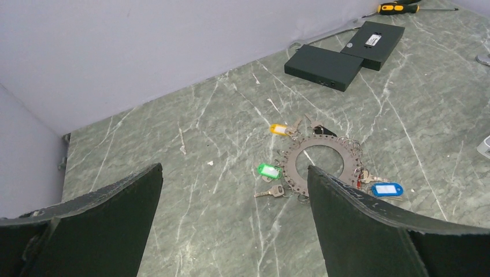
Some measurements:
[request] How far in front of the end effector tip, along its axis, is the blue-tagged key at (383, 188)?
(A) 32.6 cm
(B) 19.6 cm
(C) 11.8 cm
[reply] C
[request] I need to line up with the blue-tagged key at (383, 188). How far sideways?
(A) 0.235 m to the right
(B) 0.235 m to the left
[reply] A
